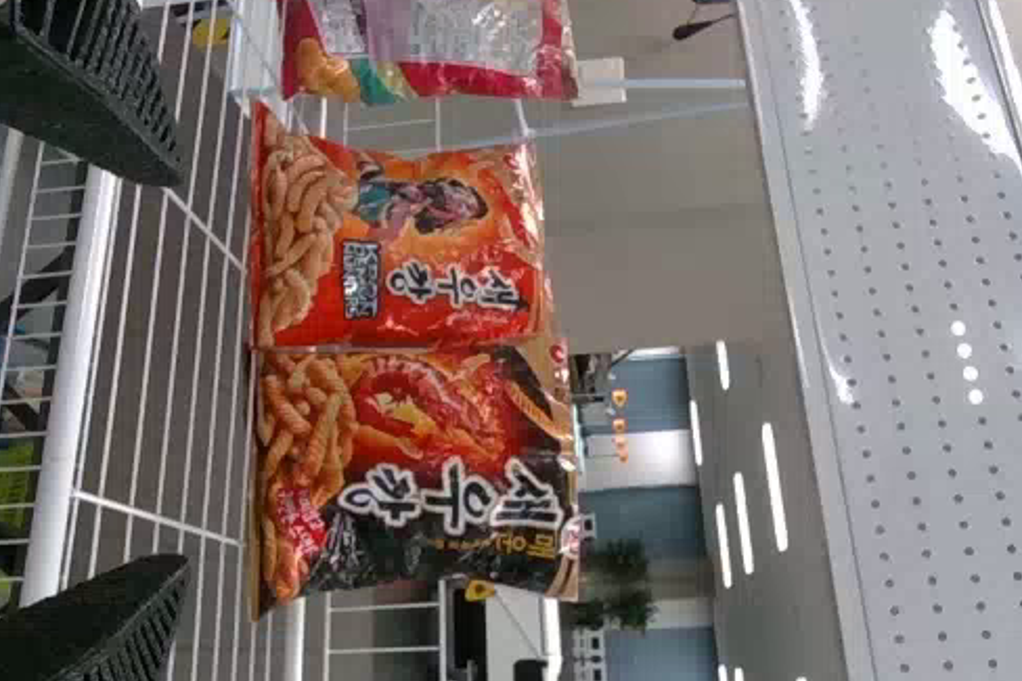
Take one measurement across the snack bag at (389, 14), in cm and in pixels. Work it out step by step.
Actual size ≈ 22.3 cm
Edges: (281, 14), (566, 14)
Size in the image = 566 - 281 = 285 px
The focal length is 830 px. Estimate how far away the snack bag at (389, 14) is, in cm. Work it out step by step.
Distance = focal length × actual size / size in the image = 830 × 22.3 / 285 = 64.9 cm
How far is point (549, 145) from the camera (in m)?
1.804
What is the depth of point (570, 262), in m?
1.870
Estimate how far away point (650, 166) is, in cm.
175.2
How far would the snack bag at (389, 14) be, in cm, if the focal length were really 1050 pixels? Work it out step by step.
Distance = focal length × actual size / size in the image = 1050 × 22.3 / 285 = 82.2 cm
